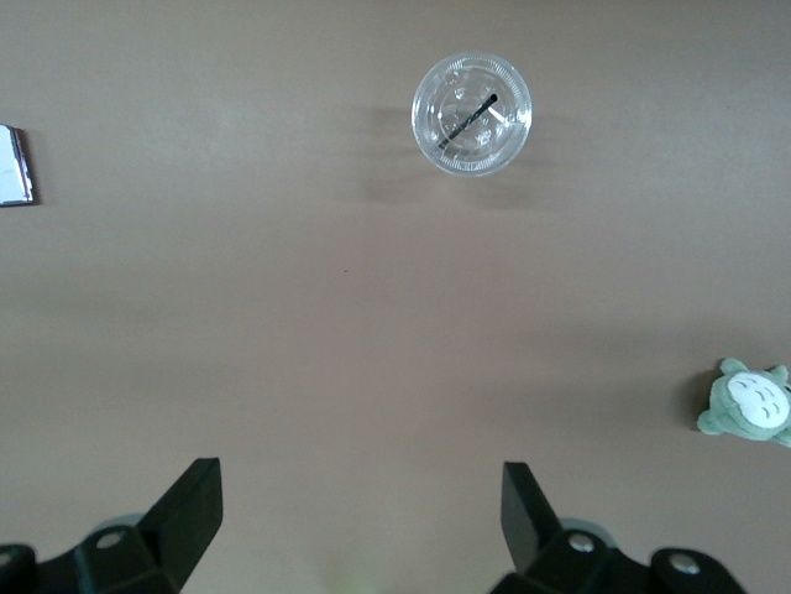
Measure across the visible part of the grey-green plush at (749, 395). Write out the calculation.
Real size ≈ 7.8 cm
Opposite edges: (743, 438), (754, 370)
Size in the image = √((754 − 743)² + (438 − 370)²) = 69 px
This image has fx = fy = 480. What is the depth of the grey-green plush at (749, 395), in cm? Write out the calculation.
Depth = focal length × real size / size in the image = 480 × 7.8 / 69 = 54.3 cm
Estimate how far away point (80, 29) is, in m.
0.526
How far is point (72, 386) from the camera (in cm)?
61.5
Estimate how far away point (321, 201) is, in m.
0.552
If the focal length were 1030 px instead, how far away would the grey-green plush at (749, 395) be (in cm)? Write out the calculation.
Depth = focal length × real size / size in the image = 1030 × 7.8 / 69 = 116.4 cm
